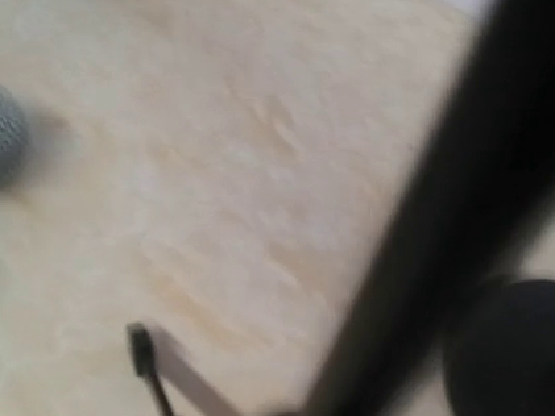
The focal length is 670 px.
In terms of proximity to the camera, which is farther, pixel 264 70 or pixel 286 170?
pixel 264 70

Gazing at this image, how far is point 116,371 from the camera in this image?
0.841 ft

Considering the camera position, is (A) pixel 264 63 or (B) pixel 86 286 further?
(A) pixel 264 63

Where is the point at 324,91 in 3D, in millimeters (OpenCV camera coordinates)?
(28, -69, 393)

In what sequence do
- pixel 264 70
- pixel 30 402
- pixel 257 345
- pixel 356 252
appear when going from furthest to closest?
pixel 264 70
pixel 356 252
pixel 257 345
pixel 30 402

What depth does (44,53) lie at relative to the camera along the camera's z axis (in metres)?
0.379

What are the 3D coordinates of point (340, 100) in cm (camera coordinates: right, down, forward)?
(3.7, -6.3, 38.9)

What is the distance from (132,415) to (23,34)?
0.826 feet

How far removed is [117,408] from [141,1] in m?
0.280

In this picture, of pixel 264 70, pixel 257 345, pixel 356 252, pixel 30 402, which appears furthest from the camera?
pixel 264 70

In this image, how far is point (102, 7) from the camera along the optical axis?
1.370 feet

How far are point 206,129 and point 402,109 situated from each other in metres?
0.119

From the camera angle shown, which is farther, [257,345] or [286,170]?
[286,170]

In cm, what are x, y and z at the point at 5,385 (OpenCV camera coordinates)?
(-10.5, 6.8, 24.4)

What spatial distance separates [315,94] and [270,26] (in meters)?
0.070

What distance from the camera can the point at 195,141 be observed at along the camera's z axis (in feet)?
1.143

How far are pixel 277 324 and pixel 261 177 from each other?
3.38 inches

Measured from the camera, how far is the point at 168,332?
27.2 cm

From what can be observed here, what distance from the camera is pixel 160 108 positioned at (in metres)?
0.361

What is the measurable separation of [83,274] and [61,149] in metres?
0.079

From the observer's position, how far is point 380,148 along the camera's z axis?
0.368 meters

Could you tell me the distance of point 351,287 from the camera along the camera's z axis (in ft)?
0.990

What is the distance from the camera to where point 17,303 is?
26.9 centimetres
